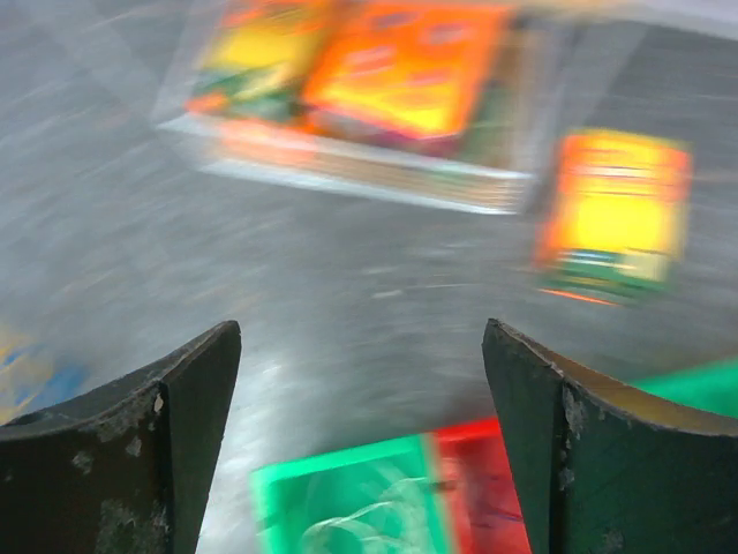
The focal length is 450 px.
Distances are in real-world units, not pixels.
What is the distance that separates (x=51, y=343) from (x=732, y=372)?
1.818ft

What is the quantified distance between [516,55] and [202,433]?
40.8 centimetres

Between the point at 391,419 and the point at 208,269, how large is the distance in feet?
0.715

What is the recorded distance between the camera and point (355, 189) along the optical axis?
0.432 meters

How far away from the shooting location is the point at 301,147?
404 mm

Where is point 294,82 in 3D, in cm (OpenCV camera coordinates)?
(-5.6, -15.1, 34.7)

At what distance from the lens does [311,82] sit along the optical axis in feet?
1.127

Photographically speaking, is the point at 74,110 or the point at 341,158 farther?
the point at 74,110

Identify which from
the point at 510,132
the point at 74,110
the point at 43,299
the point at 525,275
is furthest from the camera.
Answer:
the point at 74,110

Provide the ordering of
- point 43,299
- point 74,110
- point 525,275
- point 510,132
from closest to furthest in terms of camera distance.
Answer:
1. point 510,132
2. point 525,275
3. point 43,299
4. point 74,110

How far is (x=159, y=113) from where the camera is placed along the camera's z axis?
47.2 centimetres

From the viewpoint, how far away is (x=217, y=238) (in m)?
0.433

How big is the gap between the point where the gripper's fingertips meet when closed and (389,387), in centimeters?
25.0

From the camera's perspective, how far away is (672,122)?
1.391 ft

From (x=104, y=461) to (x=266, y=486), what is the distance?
25.2 centimetres

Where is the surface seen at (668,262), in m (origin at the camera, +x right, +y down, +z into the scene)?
(0.265, -0.013, 0.393)

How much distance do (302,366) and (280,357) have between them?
22 millimetres

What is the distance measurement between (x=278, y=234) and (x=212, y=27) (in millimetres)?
260

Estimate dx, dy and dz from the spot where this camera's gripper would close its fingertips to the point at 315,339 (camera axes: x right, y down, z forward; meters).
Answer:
(-0.044, 0.037, 0.252)

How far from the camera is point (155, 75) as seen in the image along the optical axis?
48.5 centimetres

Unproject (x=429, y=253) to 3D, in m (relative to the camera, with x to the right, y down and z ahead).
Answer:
(0.057, -0.022, 0.412)

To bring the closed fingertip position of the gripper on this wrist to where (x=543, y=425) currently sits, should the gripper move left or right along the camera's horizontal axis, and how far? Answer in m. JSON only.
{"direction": "right", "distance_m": 0.043}

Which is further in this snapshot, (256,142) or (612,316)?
(256,142)

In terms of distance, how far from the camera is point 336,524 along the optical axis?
35.8 centimetres

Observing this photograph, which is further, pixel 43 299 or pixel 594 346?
pixel 43 299

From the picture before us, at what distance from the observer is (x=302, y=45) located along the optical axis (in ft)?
1.161

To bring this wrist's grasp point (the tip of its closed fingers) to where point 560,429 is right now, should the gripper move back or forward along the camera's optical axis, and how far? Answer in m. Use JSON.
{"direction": "back", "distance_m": 0.056}
